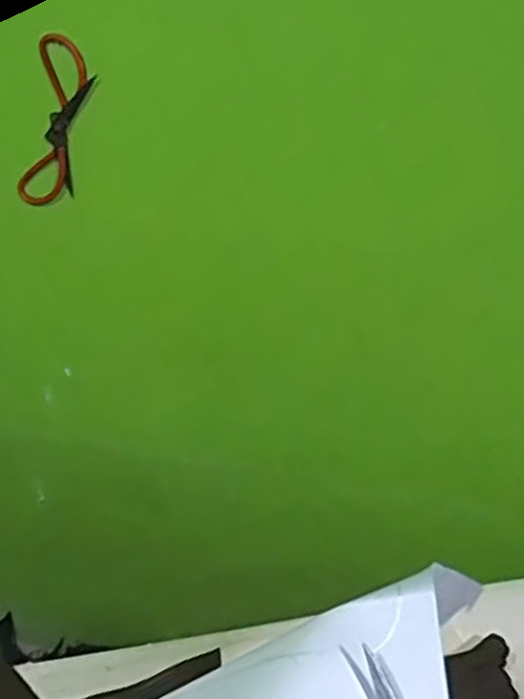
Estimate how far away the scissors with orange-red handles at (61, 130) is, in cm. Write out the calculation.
Edges: (66, 36), (40, 207)
Actual span ≈ 22.2 cm
Span in the image = √((66 - 40)² + (207 - 36)²) = 173 px
Focal length ≈ 740 px
Distance from the camera = focal length · actual span / span in the image = 740 · 22.2 / 173 = 95.0 cm
